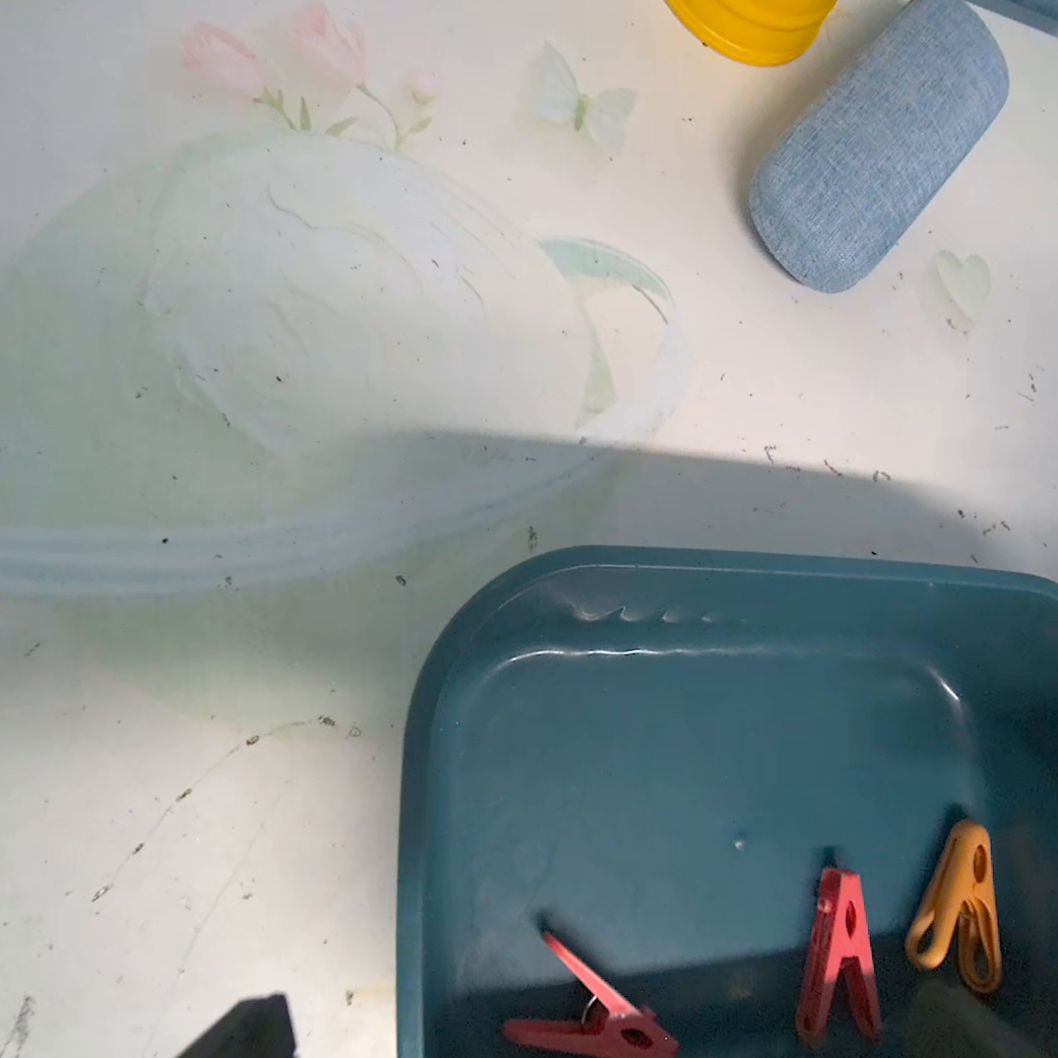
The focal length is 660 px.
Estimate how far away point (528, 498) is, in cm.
23.6
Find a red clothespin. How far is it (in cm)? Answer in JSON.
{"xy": [616, 1032], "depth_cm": 21.0}
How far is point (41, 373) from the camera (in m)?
0.195
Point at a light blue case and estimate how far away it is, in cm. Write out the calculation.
Pixel: (886, 134)
Edges: (825, 93), (936, 190)
Apparent span = √((936 - 825)² + (190 - 93)²) = 147 px
Real span ≈ 5.8 cm
Depth = focal length × real span / apparent span = 660 × 5.8 / 147 = 26.0 cm
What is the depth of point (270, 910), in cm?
19.6
